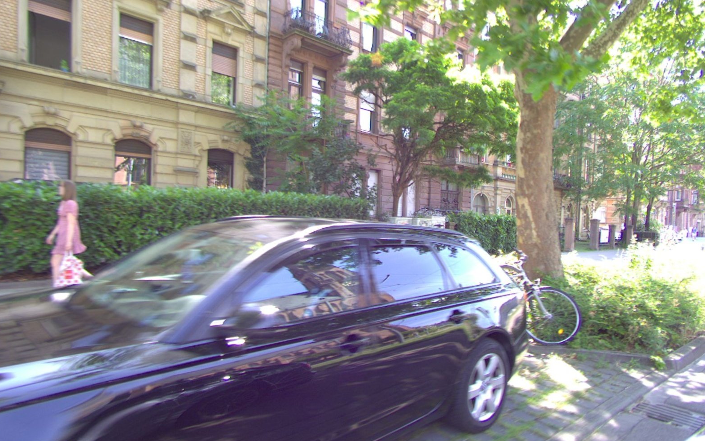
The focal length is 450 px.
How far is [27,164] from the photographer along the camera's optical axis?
1239 cm

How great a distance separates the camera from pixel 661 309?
557cm

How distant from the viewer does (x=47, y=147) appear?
1267cm

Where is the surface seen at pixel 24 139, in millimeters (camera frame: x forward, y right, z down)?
(12248, -9284, -2201)

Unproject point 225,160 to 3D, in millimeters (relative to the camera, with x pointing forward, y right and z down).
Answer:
(16617, -4778, -2169)

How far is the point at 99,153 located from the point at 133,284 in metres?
12.2

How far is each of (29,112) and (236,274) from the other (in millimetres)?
12246

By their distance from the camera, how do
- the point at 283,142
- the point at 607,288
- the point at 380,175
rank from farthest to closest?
1. the point at 380,175
2. the point at 283,142
3. the point at 607,288

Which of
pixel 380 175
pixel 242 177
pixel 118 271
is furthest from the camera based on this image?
pixel 380 175

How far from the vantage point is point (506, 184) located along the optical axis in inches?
1196

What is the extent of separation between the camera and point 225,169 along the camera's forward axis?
18.8 m

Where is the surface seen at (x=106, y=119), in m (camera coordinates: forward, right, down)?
(13.42, -7.57, -2.99)

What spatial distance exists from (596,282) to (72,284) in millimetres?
6789

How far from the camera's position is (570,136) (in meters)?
33.3

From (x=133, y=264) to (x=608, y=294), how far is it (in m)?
5.96

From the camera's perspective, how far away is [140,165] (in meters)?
18.2

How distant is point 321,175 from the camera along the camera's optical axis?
513 inches

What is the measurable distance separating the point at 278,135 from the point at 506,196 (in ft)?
67.0

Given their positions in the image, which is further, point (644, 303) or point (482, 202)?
point (482, 202)

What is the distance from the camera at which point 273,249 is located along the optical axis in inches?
90.0

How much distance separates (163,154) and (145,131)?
0.88 m

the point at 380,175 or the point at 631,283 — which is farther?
the point at 380,175
